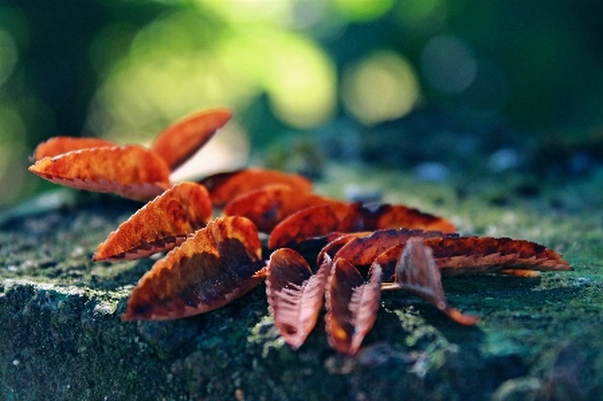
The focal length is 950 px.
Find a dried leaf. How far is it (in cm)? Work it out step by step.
Location: (492, 255)
Edge pixels: (426, 244), (568, 264)
Apparent size = √((568 - 426)² + (264 - 244)²) = 143 px
Physical size ≈ 3.6 cm
Distance from the camera = focal length · physical size / apparent size = 950 · 3.6 / 143 = 23.9 cm
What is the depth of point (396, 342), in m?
0.215
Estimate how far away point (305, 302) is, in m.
0.221
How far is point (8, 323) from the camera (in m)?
0.250
